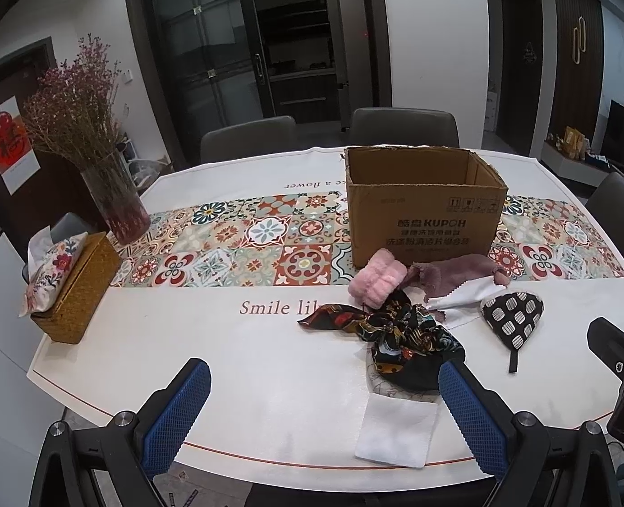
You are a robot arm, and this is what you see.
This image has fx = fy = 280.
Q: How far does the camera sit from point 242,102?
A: About 1660 mm.
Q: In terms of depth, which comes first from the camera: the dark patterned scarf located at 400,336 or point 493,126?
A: The dark patterned scarf located at 400,336.
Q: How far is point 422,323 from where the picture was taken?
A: About 306 mm.
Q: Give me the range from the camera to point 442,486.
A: About 193 mm.
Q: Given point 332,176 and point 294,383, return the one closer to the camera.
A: Point 294,383.
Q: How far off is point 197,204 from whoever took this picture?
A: About 730 mm.
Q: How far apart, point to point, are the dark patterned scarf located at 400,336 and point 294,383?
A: About 146 mm.
